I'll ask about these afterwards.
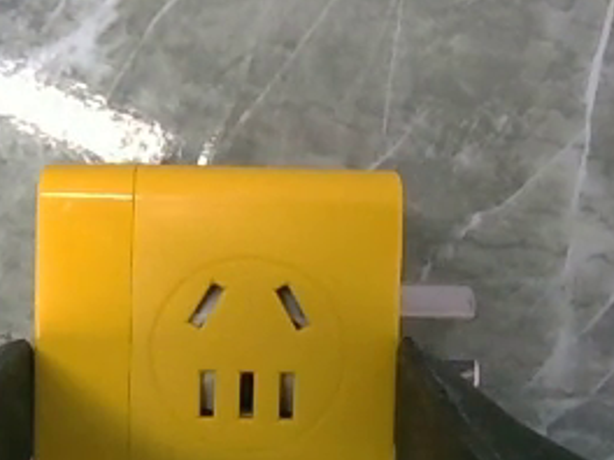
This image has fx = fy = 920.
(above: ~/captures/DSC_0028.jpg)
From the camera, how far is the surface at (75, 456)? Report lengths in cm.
14.3 centimeters.

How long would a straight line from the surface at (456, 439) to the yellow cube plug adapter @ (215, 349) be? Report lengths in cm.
5.0 centimeters.

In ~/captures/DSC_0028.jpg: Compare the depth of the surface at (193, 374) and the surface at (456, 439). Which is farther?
The surface at (193, 374).

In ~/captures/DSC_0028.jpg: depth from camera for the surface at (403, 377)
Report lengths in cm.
14.0 centimeters.

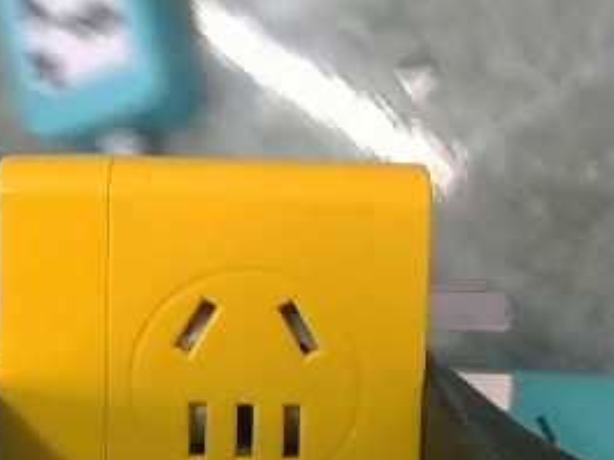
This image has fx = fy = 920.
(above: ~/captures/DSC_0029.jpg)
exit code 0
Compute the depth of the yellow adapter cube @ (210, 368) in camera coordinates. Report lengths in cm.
12.4 centimeters.

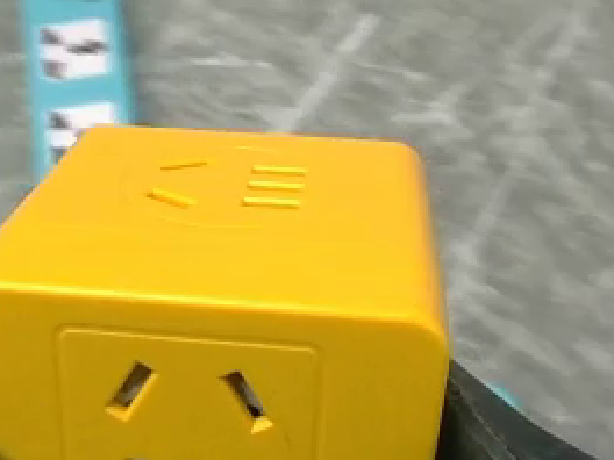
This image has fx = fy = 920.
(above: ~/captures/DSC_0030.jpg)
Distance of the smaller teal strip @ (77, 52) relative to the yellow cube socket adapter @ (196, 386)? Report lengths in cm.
37.6 centimeters.

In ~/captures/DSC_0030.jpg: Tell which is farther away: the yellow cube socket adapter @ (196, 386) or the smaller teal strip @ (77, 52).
The smaller teal strip.

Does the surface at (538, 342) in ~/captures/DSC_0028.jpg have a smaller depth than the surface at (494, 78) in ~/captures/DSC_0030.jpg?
Yes.

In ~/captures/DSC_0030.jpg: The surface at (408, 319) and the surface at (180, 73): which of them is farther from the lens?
The surface at (180, 73).

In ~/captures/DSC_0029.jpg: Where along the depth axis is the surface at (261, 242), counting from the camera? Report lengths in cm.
12.5 centimeters.

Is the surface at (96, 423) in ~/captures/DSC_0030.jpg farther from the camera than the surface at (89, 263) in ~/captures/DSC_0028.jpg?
No.

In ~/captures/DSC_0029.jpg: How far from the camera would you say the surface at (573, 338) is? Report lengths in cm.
26.8 centimeters.

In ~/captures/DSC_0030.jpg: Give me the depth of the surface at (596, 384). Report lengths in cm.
42.6 centimeters.

